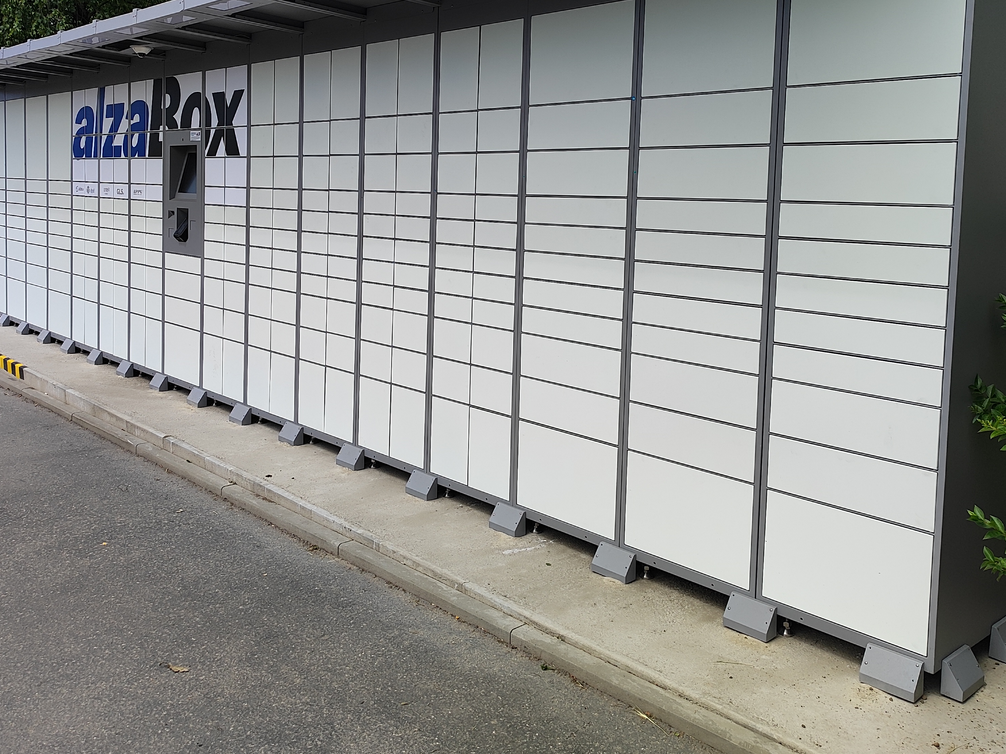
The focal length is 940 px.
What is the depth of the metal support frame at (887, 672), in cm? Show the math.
Edges: (860, 664), (923, 688)
Real size ≈ 19.8 cm
Apparent size = sqrt((923 - 860)^2 + (688 - 664)^2) = 67 px
Depth = focal length * real size / apparent size = 940 * 19.8 / 67 = 277.8 cm
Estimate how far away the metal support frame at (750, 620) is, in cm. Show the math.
Edges: (725, 607), (777, 627)
Real size ≈ 18.4 cm
Apparent size = sqrt((777 - 725)^2 + (627 - 607)^2) = 56 px
Depth = focal length * real size / apparent size = 940 * 18.4 / 56 = 308.9 cm
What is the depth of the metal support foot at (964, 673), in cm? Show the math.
Edges: (964, 644), (964, 701)
Real size ≈ 17.0 cm
Apparent size = 701 - 644 = 57 px
Depth = focal length * real size / apparent size = 940 * 17.0 / 57 = 280.4 cm
